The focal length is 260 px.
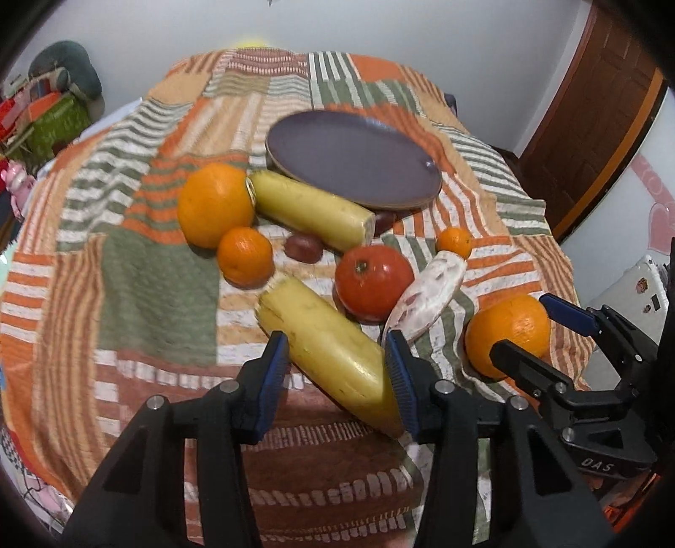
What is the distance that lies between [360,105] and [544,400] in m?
0.461

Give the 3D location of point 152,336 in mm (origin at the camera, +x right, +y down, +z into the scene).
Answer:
(-108, 38, 119)

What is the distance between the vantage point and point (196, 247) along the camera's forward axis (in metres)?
0.178

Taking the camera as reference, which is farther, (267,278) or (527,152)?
(527,152)

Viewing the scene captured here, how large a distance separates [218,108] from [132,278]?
0.998 feet

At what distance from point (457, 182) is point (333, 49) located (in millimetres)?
1241

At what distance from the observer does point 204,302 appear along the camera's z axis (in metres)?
0.153

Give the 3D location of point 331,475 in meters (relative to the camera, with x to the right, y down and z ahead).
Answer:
(-0.004, 0.094, 0.092)

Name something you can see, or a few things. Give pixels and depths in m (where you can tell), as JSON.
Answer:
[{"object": "wooden door", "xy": [598, 118]}, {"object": "tomato", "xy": [373, 280], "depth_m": 0.148}, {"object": "pomelo wedge", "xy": [426, 295], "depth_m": 0.135}, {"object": "purple plate", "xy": [354, 162], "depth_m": 0.263}, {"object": "large orange", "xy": [508, 332], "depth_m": 0.135}]

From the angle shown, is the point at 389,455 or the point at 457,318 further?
the point at 457,318

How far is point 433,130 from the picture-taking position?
14.73 inches

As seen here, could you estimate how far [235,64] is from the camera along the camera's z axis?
37.1cm

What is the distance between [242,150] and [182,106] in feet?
0.674

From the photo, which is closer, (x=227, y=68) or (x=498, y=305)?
(x=498, y=305)

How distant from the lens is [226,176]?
158 millimetres

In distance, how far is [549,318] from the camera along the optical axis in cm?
14.1

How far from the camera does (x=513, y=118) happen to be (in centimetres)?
142.7

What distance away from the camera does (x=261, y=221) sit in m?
0.202
